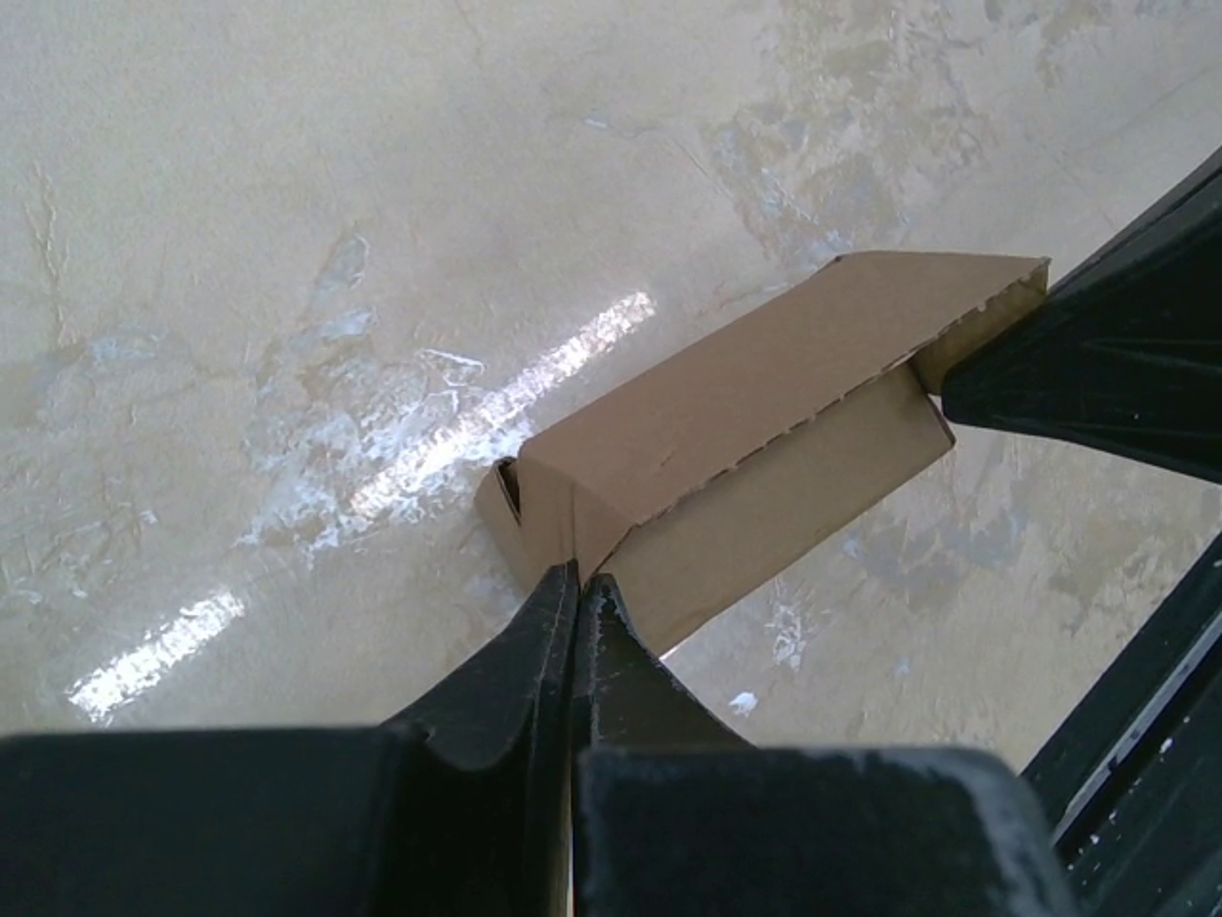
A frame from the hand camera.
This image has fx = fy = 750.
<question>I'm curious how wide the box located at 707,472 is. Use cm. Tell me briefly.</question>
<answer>The box located at 707,472 measures 5.9 cm across.</answer>
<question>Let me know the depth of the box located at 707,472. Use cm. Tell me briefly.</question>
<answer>The distance from the camera to the box located at 707,472 is 13.3 cm.</answer>
